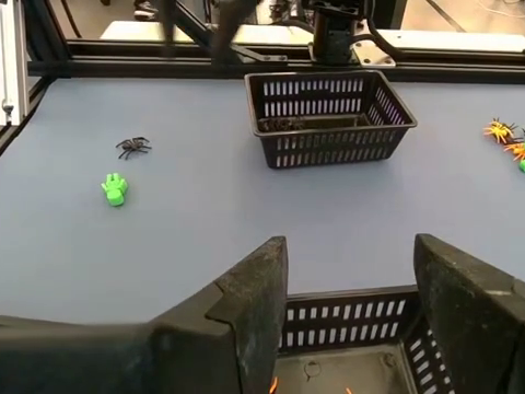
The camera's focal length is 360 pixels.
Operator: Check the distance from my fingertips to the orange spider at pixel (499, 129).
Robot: about 39.5 cm
